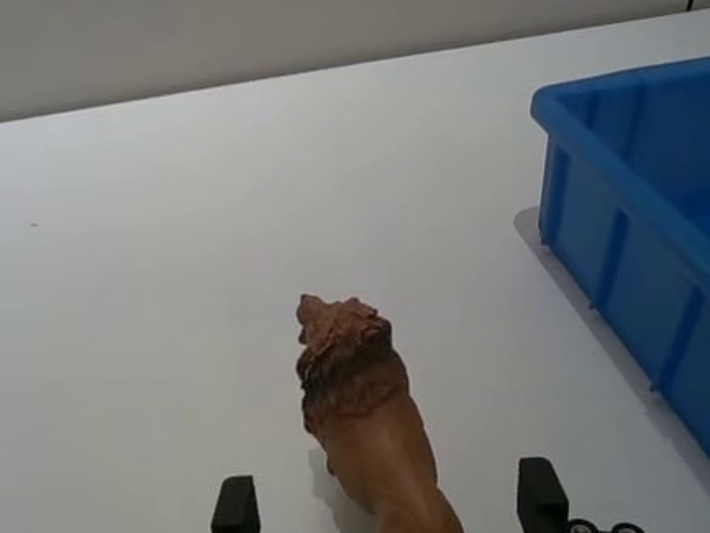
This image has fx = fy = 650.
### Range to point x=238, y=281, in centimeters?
29.4

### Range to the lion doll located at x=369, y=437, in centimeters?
17.1

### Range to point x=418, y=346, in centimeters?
26.4

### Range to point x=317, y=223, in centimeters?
32.3

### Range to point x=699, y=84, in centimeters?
28.8

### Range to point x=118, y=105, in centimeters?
41.8

